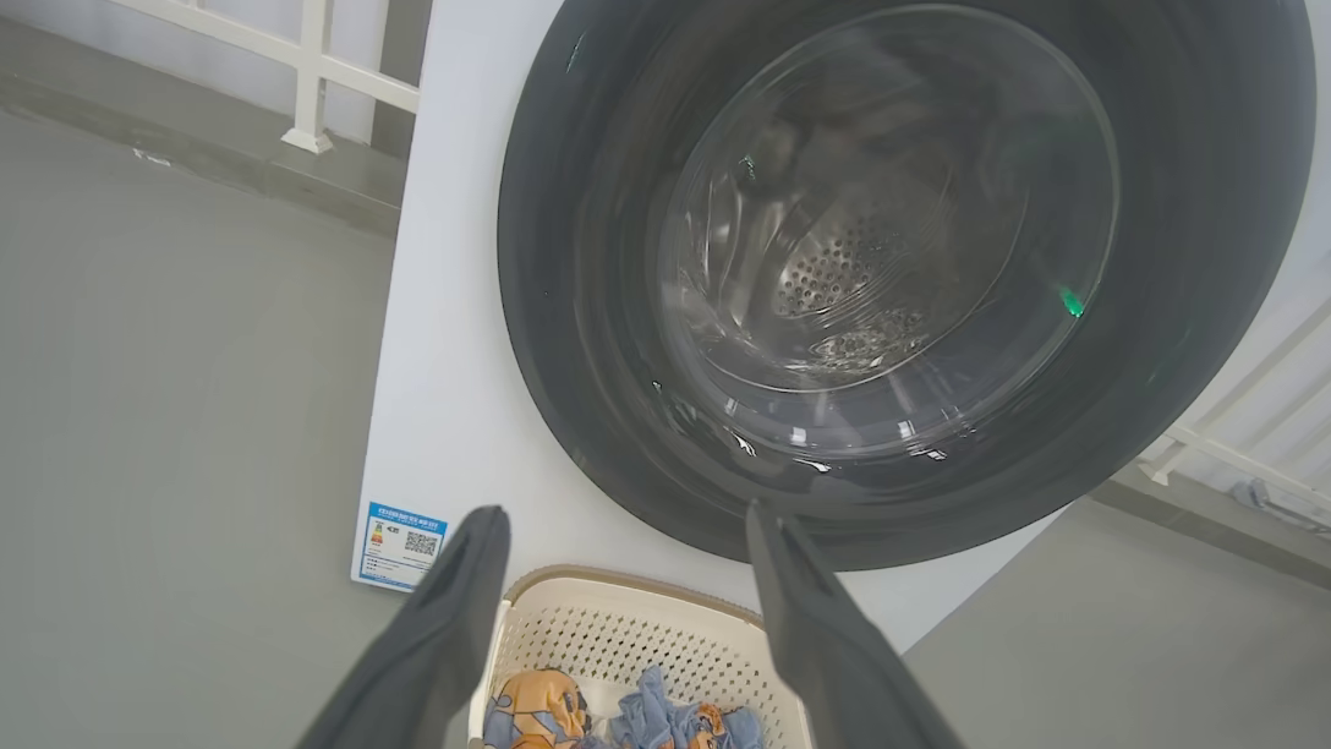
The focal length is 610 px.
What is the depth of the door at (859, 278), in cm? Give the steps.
Actual size ≈ 46.2 cm
Endpoints: (498, 278), (1276, 278)
Size in pixels = 1276 - 498 = 778 px
Distance from the camera = focal length × actual size / size in pixels = 610 × 46.2 / 778 = 36.2 cm
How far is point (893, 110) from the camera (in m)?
0.370
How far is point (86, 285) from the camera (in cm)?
72.8
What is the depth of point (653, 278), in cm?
39.5
